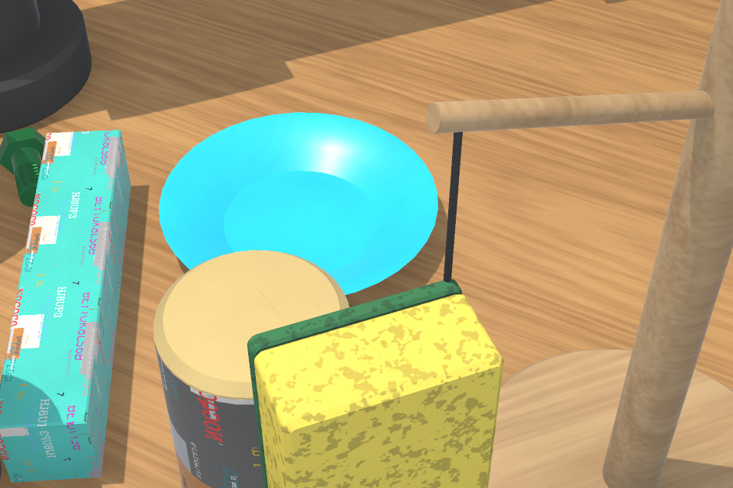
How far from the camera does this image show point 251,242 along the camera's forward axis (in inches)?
24.23

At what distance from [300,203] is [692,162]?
0.985 ft

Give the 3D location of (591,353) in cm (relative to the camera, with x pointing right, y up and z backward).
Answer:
(10.5, -5.1, -55.0)

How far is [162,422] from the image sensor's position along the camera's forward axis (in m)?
0.54

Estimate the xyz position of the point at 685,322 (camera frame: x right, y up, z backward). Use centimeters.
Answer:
(11.2, -2.8, -41.4)

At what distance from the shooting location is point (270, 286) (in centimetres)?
44.8

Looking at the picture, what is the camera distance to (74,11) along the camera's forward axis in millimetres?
713

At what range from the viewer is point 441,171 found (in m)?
0.66

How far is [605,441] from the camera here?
51.4 centimetres

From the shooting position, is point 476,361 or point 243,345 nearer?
point 476,361

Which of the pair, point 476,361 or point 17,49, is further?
point 17,49

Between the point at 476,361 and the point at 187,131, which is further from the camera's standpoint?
the point at 187,131

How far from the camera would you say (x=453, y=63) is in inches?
28.93

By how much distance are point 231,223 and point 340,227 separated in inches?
2.30

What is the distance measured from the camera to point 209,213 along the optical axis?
0.63 m

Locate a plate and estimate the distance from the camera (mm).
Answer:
[302,197], 641 mm

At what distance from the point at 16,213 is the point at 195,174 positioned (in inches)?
3.91

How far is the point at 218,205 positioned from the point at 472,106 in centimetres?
33.3
